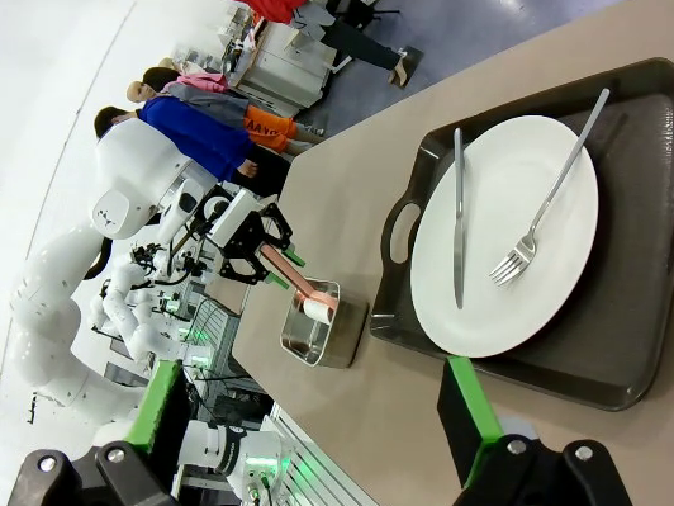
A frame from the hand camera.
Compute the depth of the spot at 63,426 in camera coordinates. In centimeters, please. It's roughly 395.0cm from the lens.
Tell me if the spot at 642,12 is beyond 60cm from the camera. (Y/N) N
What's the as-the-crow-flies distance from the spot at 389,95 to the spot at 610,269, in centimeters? That's roughly 285.5cm.
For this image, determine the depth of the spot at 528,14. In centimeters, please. I'd estimate 189.5cm.
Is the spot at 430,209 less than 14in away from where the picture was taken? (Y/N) N
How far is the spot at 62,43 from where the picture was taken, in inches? Approximately 152.1in.
